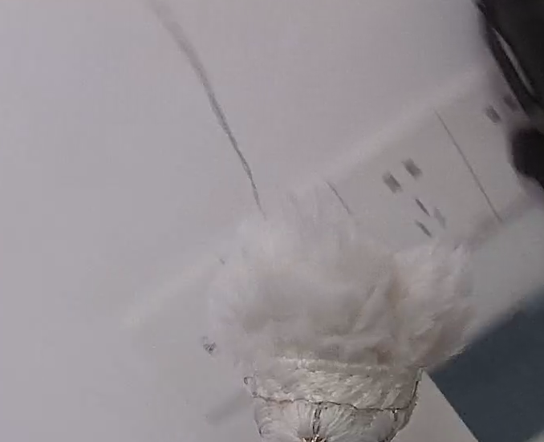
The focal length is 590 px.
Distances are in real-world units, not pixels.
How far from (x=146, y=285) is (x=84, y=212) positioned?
6.4 cm

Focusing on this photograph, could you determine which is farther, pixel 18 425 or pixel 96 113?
pixel 18 425

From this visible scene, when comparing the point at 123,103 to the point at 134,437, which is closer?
the point at 123,103

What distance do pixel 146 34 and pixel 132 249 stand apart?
14.0 cm

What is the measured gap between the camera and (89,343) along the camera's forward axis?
0.405 metres

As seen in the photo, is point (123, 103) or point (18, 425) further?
point (18, 425)

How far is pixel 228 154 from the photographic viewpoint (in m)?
0.381

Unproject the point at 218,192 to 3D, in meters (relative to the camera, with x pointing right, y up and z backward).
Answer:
(-0.034, 0.018, -0.386)

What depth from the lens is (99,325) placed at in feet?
1.318

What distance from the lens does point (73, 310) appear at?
1.307ft

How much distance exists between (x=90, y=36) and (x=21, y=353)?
0.225 meters

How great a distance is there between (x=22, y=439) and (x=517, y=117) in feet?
1.426

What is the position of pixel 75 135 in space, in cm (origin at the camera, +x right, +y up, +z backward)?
(-12.5, 5.8, -37.1)

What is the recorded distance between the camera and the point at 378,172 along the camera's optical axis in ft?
1.268

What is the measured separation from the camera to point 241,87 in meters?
0.372

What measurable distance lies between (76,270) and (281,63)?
189 mm

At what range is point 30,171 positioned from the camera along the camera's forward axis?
37.4 centimetres

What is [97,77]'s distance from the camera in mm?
364

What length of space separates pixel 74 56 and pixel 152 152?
0.082 meters

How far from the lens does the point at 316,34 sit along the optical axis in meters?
0.367

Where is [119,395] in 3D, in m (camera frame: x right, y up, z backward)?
(-0.111, -0.124, -0.415)
